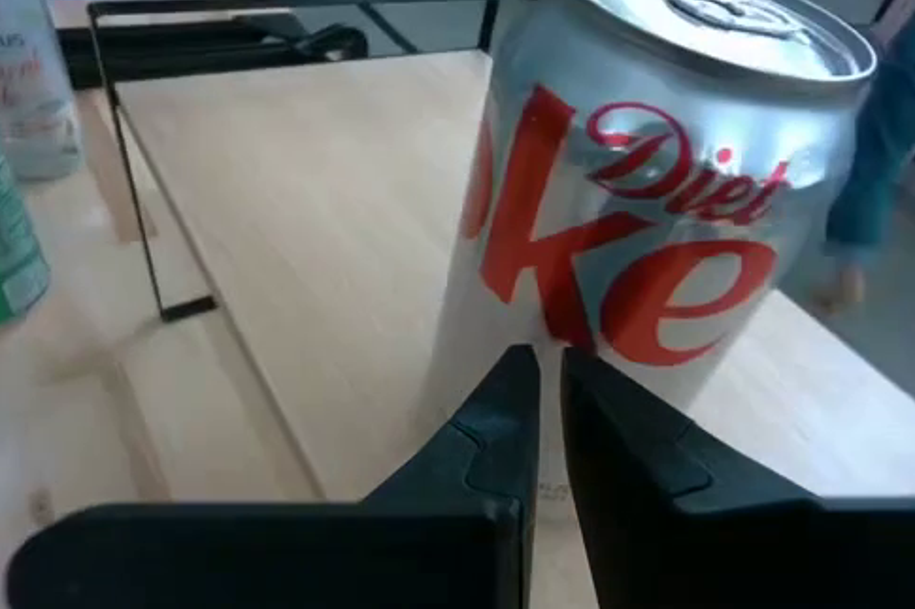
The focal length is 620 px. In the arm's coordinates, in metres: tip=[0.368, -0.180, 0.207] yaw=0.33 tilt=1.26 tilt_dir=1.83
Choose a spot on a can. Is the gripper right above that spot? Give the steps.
Can: pixel (661, 223)
Spot straight below the gripper: (499, 559)
Gap right in the picture ≈ 0.012 m
Gap up in the picture ≈ 0.015 m
Picture right, in the arm's axes = (cos(yaw), sin(yaw)) = (cos(0.33), sin(0.33)) = (0.946, 0.324)
Picture up, in the arm's axes = (-sin(yaw), cos(yaw)) = (-0.324, 0.946)
Move = gap right * picture right + gap up * picture up = 0.012 * (0.946, 0.324) + 0.015 * (-0.324, 0.946) = (0.006, 0.018) m
Goal = tip + move = (0.368, -0.180) + (0.006, 0.018) = (0.374, -0.162) m
Distance to move = sqrt(0.006^2 + 0.018^2) = 0.019 m
Lined up (within 0.02 m)? 0.019 < 0.02, so yes
